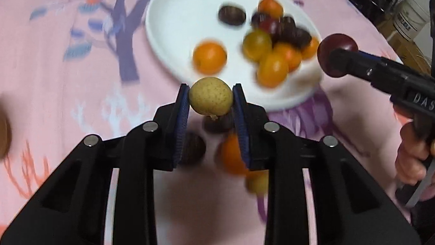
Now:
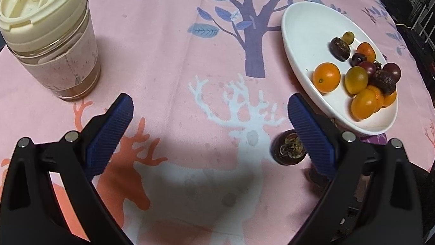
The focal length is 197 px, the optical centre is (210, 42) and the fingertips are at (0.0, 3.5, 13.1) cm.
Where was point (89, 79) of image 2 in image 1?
[0, 137]
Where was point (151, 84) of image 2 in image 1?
[42, 123]
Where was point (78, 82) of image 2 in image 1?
out of view
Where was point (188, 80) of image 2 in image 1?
[70, 107]
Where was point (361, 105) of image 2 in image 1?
[266, 72]
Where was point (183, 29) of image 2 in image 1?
[59, 57]
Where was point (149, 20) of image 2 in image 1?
[32, 60]
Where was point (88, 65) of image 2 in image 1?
out of view
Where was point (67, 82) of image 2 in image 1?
out of view
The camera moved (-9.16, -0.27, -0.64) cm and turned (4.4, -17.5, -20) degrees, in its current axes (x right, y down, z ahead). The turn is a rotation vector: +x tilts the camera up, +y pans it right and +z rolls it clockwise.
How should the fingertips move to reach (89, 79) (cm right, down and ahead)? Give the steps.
In image 1: (0, 137)
Lens distortion: too large to triangulate
Estimated depth ≈ 16.0 cm
Right of the camera ≈ -11.5 cm
Down from the camera ≈ 3.6 cm
Offset = (right, down, depth) - fingertips = (-11.5, 3.6, 16.0) - (0.0, 3.5, 13.1) = (-11.5, 0.1, 2.9) cm
Would the fingertips close on that exact spot? no
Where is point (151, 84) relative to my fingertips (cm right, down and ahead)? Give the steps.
In image 1: (42, 123)
Lens distortion: too large to triangulate
Estimated depth ≈ 19.2 cm
Right of the camera ≈ -6.1 cm
Down from the camera ≈ 4.4 cm
Offset = (right, down, depth) - fingertips = (-6.1, 4.4, 19.2) - (0.0, 3.5, 13.1) = (-6.1, 0.9, 6.1) cm
Would the fingertips close on that exact spot? no
